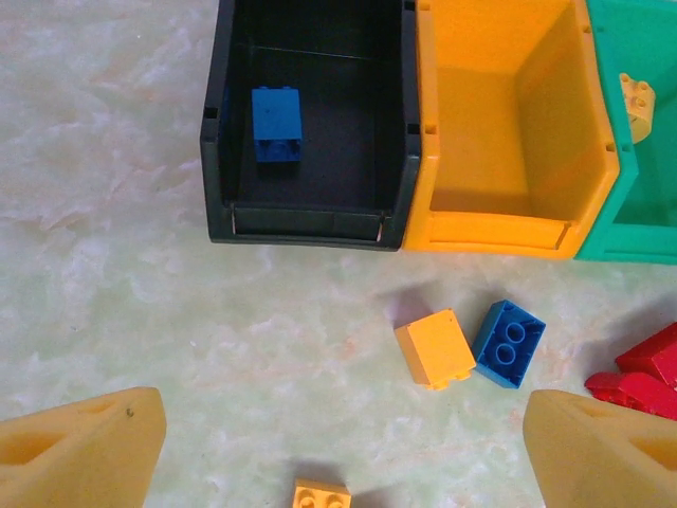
Should the camera swing right or left to bring the blue brick at pixel x=504, y=346 toward the centre of the view?
right
From the camera's view, which way should the gripper move to reach the yellow brick at pixel x=434, y=344: right or left?
right
